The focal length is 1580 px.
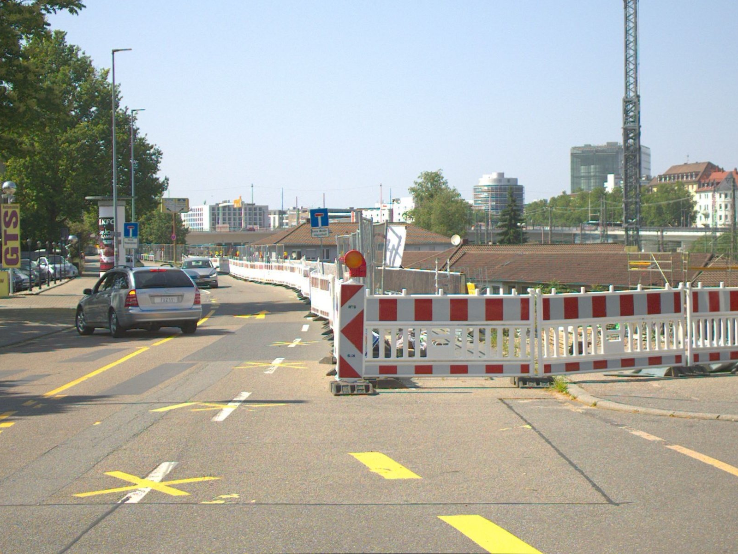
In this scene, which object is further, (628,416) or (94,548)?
(628,416)

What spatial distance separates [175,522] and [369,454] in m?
3.24

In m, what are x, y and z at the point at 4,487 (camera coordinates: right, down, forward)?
(-2.39, 1.37, 10.40)

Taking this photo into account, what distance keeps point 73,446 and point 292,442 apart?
1734 millimetres

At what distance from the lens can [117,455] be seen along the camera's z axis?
1191cm

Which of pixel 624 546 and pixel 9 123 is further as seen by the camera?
pixel 9 123

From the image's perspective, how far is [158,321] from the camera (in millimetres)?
30858

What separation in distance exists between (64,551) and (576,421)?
7.06 meters

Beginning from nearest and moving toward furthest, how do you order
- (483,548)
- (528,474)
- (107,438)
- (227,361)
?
(483,548) → (528,474) → (107,438) → (227,361)

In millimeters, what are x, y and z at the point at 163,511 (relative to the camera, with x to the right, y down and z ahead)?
(-1202, 1365, 9287)

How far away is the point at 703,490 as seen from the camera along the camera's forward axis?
10000 millimetres

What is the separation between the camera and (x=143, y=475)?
10826 mm

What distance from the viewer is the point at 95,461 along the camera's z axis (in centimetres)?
1157

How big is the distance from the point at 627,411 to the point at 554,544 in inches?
284

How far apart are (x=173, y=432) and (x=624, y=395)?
17.1ft

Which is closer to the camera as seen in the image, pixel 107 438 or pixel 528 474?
pixel 528 474

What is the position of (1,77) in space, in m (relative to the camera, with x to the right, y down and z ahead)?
(-10.20, -5.50, 43.97)

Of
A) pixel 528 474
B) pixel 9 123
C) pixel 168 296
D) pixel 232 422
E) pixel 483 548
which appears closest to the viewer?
pixel 483 548

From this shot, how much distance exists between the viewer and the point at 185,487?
10236 mm

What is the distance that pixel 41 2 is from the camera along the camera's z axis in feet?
151

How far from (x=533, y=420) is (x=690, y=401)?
2.08 metres

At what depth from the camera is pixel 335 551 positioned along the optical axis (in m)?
7.92

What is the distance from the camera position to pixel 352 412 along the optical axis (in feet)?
49.7
